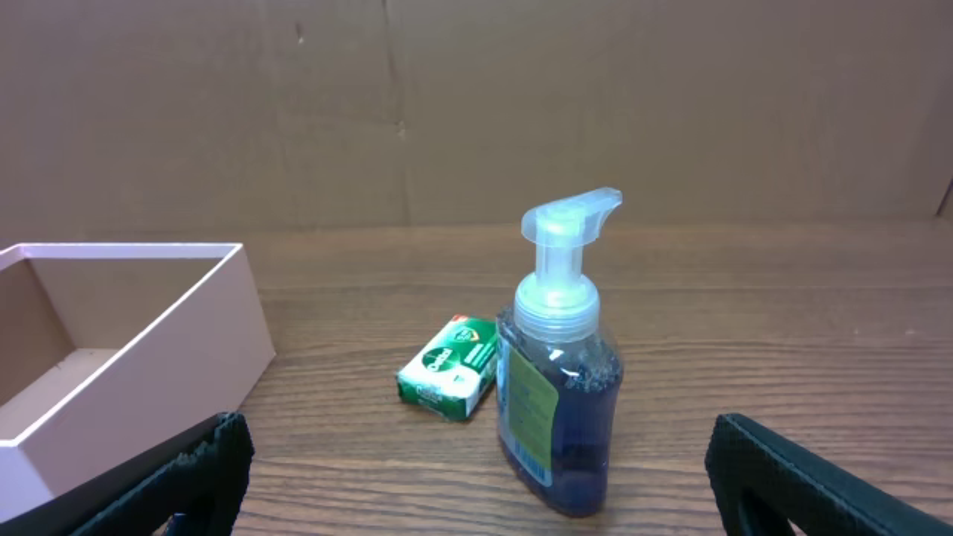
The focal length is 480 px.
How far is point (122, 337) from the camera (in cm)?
40.6
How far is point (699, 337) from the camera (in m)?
0.403
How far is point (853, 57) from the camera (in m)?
0.517
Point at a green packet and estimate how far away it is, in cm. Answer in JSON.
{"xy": [448, 374], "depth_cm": 33.5}
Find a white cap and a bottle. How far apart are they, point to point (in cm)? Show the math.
White cap: pixel (557, 295), depth ≈ 22.7 cm
Bottle: pixel (557, 365), depth ≈ 22.8 cm
Difference in the image plane ≈ 3.3 cm
Depth difference = 22.8 - 22.7 = 0.1 cm
Distance = sqrt(difference in the image plane^2 + depth difference^2) = sqrt(3.3^2 + 0.1^2) = 3.3 cm
